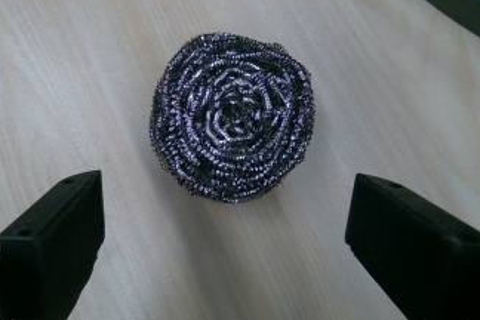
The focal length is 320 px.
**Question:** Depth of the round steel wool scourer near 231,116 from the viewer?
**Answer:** About 10.4 centimetres.

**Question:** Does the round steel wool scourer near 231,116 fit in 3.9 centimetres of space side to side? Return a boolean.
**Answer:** False

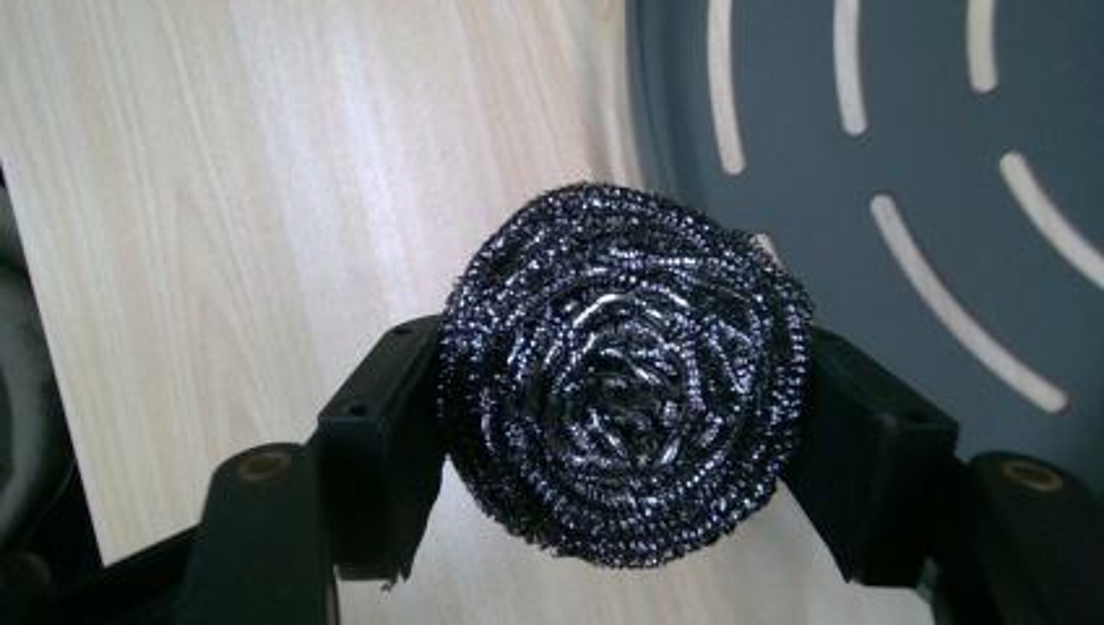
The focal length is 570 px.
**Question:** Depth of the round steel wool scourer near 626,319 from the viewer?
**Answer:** About 6.6 centimetres.

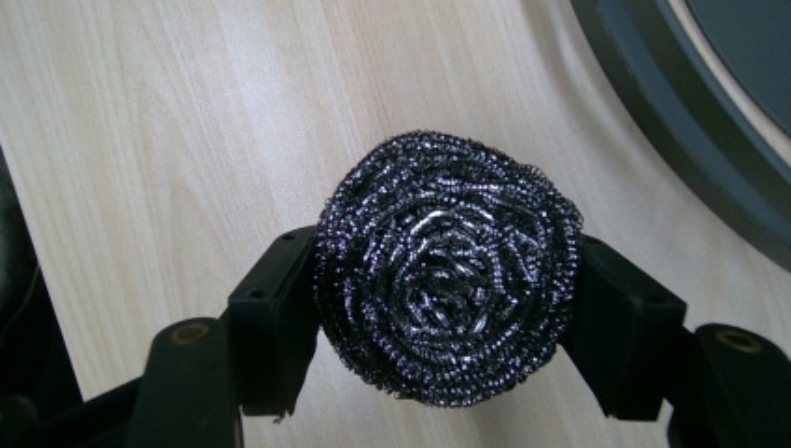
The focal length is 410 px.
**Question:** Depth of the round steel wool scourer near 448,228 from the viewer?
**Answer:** About 6.6 centimetres.

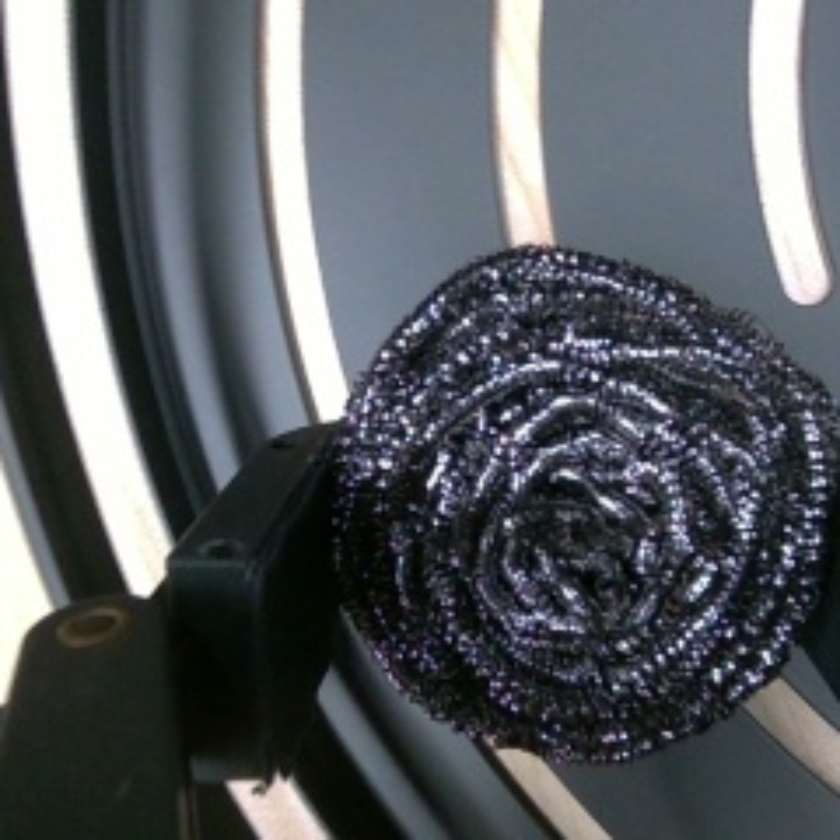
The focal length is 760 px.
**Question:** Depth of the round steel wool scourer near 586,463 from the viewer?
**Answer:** About 6.7 centimetres.

